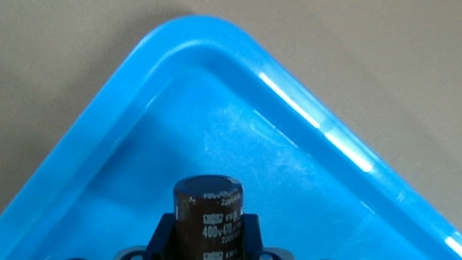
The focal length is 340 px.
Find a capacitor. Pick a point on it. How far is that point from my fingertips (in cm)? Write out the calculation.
Where the fingertips would meet: pixel (209, 246), depth ≈ 16.4 cm
Capacitor: pixel (209, 239), depth ≈ 12.7 cm
Ahead = object depth - fingertip depth = 12.7 - 16.4 = -3.7 cm
Right of the fingertips ≈ 0.2 cm
Down from the fingertips ≈ -1.7 cm
Straight-line distance = sqrt(ahead^2 + right^2 + down^2) = sqrt((-3.7)^2 + 0.2^2 + (-1.7)^2) = 4.1 cm
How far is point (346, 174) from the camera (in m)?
0.195
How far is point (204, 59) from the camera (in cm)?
17.1
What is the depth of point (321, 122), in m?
0.169
